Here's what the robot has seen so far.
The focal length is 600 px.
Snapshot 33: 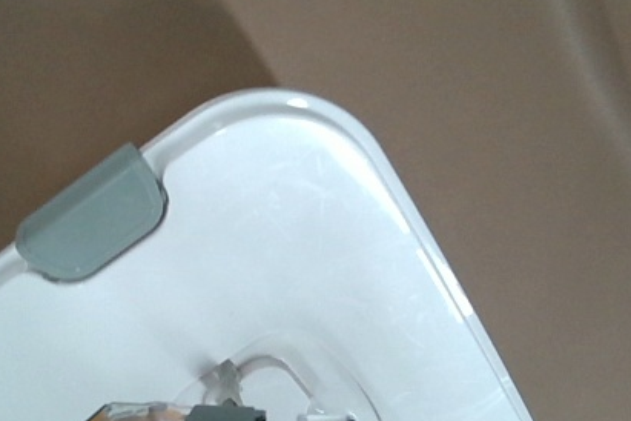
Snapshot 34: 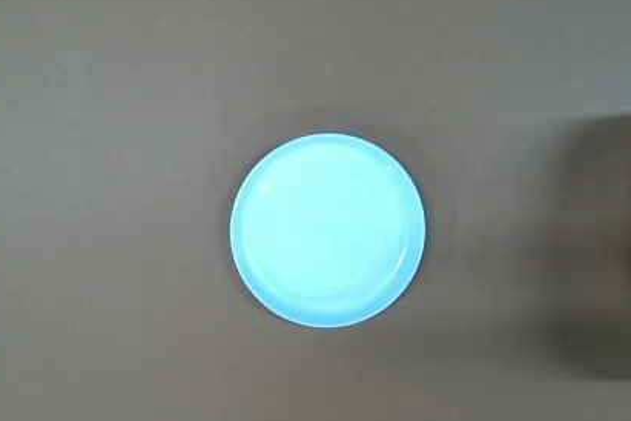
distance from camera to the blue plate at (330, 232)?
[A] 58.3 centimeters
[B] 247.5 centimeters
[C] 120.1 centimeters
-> A
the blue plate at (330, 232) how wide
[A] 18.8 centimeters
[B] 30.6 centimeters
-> A
